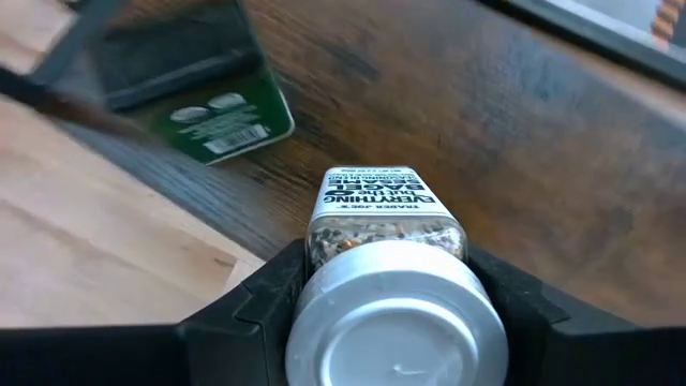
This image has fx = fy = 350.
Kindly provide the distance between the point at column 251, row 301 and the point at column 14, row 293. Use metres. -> Just about 0.356 m.
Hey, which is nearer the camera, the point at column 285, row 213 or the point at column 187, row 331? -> The point at column 187, row 331, I think.
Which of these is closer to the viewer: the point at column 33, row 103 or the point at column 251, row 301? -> The point at column 251, row 301 is nearer.
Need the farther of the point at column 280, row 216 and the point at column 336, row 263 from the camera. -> The point at column 280, row 216, it's more distant.
